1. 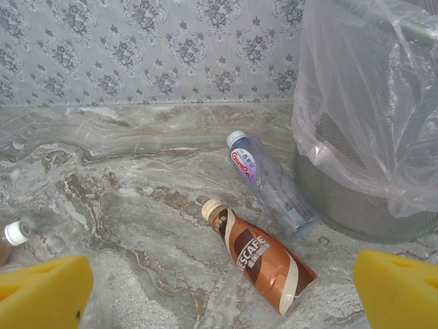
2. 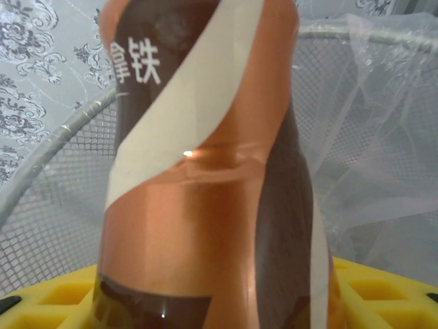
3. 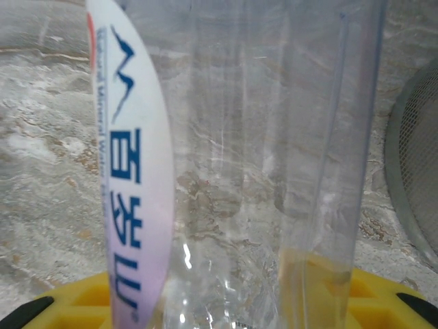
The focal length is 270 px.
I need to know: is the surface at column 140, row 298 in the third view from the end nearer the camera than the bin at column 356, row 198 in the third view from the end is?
no

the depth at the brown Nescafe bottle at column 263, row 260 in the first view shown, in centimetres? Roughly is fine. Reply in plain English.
Judging by eye, the brown Nescafe bottle at column 263, row 260 in the first view shown is 29 centimeters from the camera.

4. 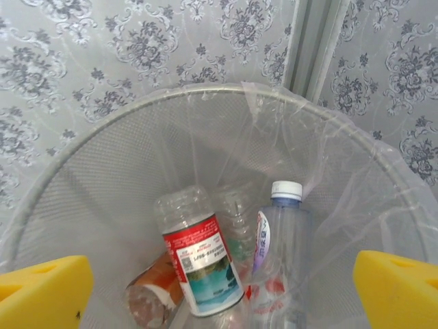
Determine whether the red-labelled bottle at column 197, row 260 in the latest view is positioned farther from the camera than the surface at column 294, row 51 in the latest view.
no

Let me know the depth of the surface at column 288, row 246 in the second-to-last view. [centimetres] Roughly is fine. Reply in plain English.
The distance from the camera to the surface at column 288, row 246 in the second-to-last view is 19 centimeters.

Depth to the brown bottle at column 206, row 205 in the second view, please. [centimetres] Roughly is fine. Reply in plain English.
The brown bottle at column 206, row 205 in the second view has a depth from the camera of 5 centimeters.

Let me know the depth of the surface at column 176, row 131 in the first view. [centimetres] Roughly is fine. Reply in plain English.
The camera sees the surface at column 176, row 131 in the first view at a depth of 49 centimeters.

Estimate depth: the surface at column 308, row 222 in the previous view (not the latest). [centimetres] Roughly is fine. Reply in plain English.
The z-distance from the camera to the surface at column 308, row 222 in the previous view (not the latest) is 20 centimeters.

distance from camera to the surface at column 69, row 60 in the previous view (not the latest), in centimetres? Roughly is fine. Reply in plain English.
Relative to the camera, the surface at column 69, row 60 in the previous view (not the latest) sits at a depth of 21 centimeters.

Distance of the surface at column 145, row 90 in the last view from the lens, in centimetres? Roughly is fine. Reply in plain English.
Looking through the camera, the surface at column 145, row 90 in the last view is about 31 centimeters away.

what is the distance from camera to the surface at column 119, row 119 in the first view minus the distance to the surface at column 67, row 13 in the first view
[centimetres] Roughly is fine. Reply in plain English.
Along the optical axis, the surface at column 119, row 119 in the first view is offset behind the surface at column 67, row 13 in the first view by 10 centimeters.

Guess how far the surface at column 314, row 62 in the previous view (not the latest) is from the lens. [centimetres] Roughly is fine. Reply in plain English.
The scene depth at the surface at column 314, row 62 in the previous view (not the latest) is 21 centimeters.

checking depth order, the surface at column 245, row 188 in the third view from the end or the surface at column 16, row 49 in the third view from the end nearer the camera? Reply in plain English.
Of the surface at column 16, row 49 in the third view from the end and the surface at column 245, row 188 in the third view from the end, the one nearer the lens is the surface at column 245, row 188 in the third view from the end.

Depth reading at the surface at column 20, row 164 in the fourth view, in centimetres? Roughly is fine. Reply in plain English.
The surface at column 20, row 164 in the fourth view is at a depth of 32 centimeters.

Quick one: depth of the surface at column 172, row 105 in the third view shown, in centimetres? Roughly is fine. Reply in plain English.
Judging by eye, the surface at column 172, row 105 in the third view shown is 20 centimeters from the camera.

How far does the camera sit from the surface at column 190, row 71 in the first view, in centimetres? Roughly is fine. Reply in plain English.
Relative to the camera, the surface at column 190, row 71 in the first view sits at a depth of 49 centimeters.

